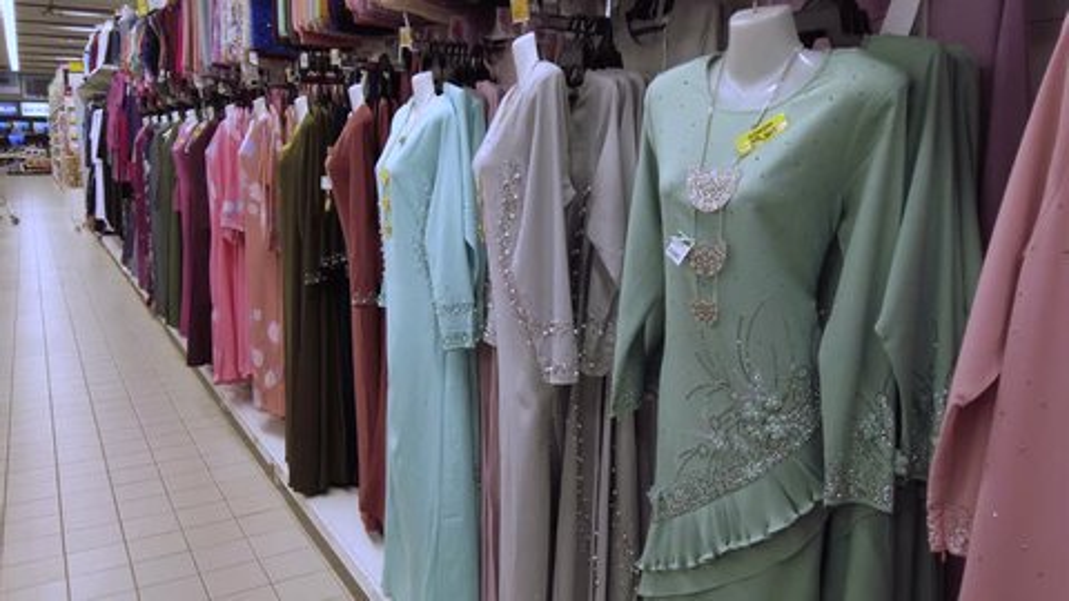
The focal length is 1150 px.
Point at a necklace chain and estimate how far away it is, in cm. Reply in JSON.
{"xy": [718, 201], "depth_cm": 212.7}
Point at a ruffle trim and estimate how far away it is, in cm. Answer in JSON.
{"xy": [736, 517], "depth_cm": 218.1}
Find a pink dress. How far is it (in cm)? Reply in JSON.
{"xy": [263, 261], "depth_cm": 474.3}
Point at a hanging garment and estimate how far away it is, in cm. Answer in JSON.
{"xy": [364, 288], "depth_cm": 346.4}
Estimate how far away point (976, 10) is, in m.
2.030
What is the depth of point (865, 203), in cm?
203.2
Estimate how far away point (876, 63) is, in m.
2.025
